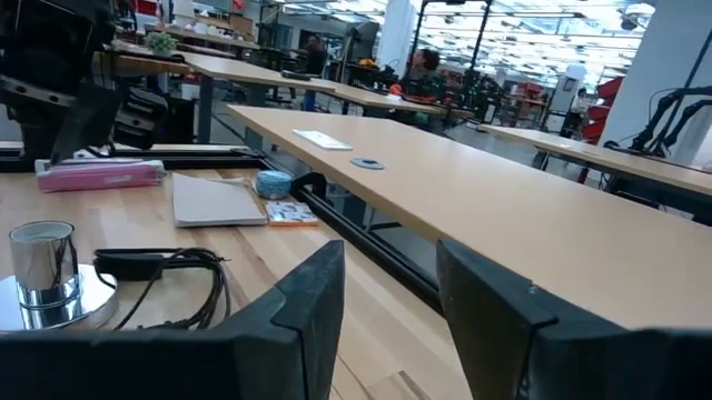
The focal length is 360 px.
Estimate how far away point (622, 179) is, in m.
2.007
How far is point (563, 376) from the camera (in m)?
0.050
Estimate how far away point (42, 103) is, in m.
0.293
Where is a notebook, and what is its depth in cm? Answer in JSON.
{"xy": [214, 203], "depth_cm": 55.3}
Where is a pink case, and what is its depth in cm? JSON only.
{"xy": [65, 178], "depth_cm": 49.8}
